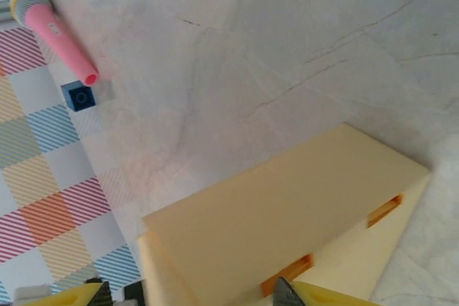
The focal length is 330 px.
<question>More than 0.02 m wide: is that true of the small blue block seen at (79, 94)? (yes/no)</question>
<answer>Yes</answer>
<question>Tell me how far into the scene the pink microphone-shaped toy sits, measured from the camera. A rough figure will do.</question>
<answer>0.42 m, roughly.</answer>
